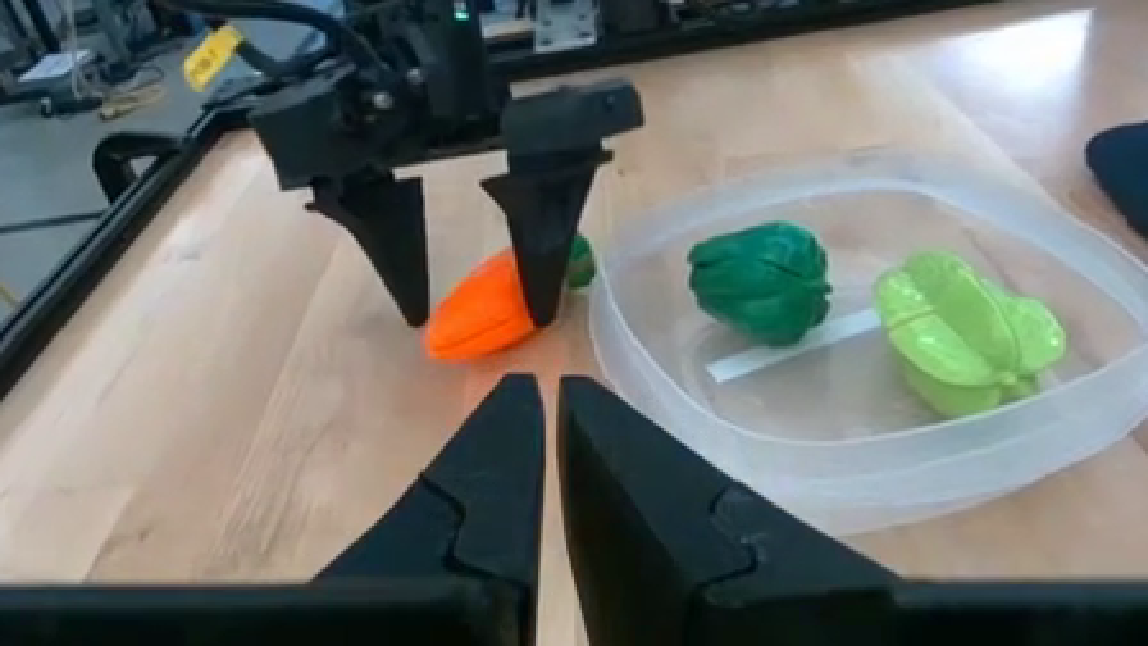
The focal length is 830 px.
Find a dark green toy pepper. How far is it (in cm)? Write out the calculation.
Location: (759, 283)
Opposite edges: (693, 292), (826, 280)
Size in pixels = √((826 − 693)² + (292 − 280)²) = 134 px
Actual size ≈ 5.2 cm
Depth = focal length × actual size ÷ size in pixels = 830 × 5.2 ÷ 134 = 32.2 cm
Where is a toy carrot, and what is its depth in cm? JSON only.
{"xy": [480, 321], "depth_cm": 37.3}
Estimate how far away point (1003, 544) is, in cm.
25.2
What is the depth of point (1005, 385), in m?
0.267
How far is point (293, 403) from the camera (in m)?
0.388
